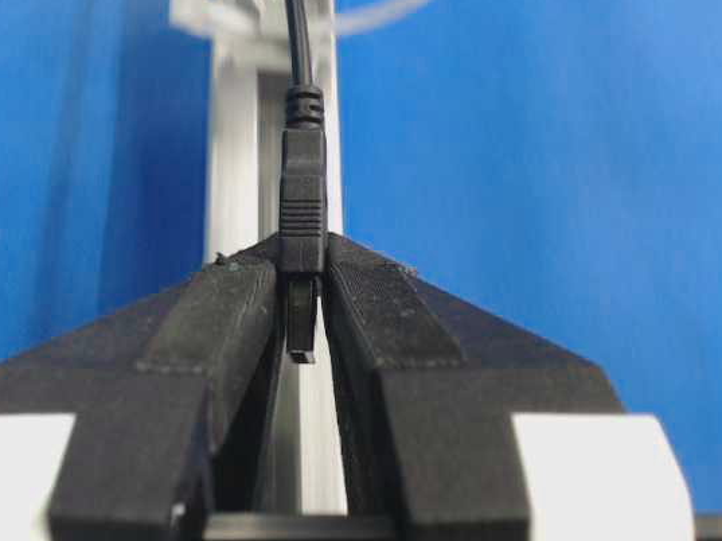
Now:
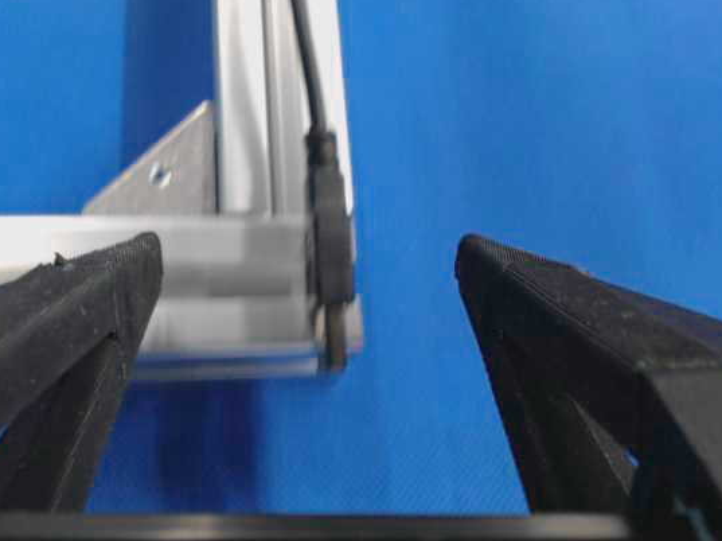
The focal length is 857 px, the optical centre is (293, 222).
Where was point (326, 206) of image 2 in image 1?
moved
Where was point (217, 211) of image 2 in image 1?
out of view
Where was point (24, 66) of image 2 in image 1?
out of view
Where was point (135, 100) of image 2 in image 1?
hidden
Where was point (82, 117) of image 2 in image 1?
hidden
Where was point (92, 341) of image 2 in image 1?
on the gripper
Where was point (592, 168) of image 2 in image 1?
out of view
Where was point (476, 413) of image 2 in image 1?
out of view
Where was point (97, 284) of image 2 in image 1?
on the gripper
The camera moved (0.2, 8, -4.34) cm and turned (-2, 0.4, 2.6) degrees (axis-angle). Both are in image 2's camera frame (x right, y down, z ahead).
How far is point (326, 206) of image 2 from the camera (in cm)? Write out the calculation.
Same point in image 1: it moved, so can't triangulate
Depth ≈ 17.1 cm
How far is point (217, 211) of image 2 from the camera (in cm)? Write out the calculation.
Same point in image 1: out of view, so can't triangulate
Depth ≈ 18.8 cm
